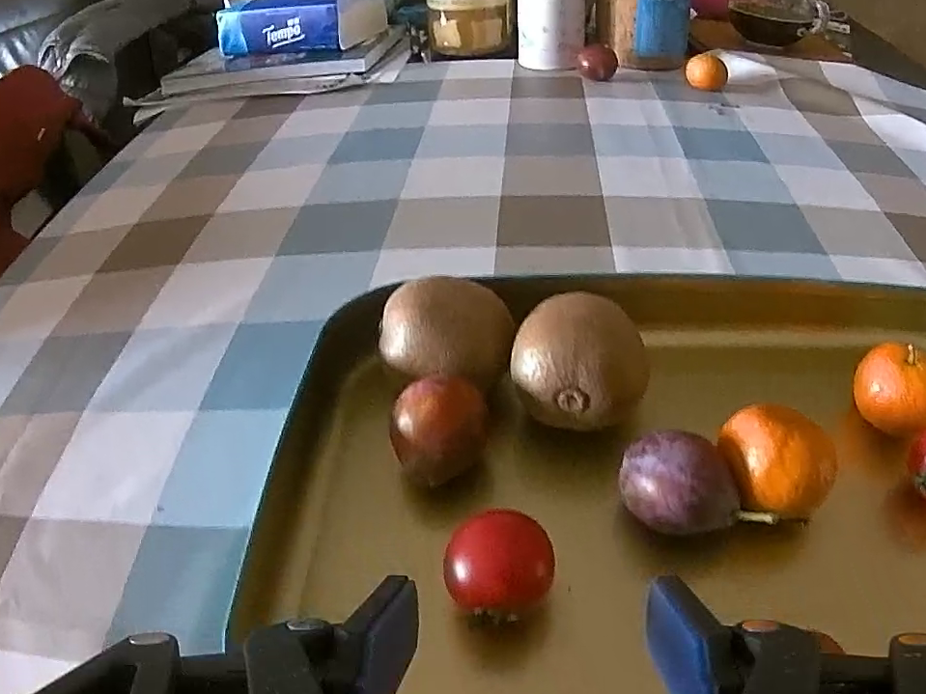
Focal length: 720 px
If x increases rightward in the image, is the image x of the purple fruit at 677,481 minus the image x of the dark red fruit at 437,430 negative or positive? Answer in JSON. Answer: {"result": "positive"}
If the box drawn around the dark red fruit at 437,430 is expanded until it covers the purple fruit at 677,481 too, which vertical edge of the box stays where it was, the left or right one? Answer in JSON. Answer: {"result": "left"}
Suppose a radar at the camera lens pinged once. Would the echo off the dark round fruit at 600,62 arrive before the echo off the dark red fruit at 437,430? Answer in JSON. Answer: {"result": "no"}
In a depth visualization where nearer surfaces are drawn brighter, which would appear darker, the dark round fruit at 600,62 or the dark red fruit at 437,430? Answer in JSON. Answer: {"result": "the dark round fruit"}
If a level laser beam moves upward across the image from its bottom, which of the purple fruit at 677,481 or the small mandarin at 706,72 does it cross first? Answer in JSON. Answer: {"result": "the purple fruit"}
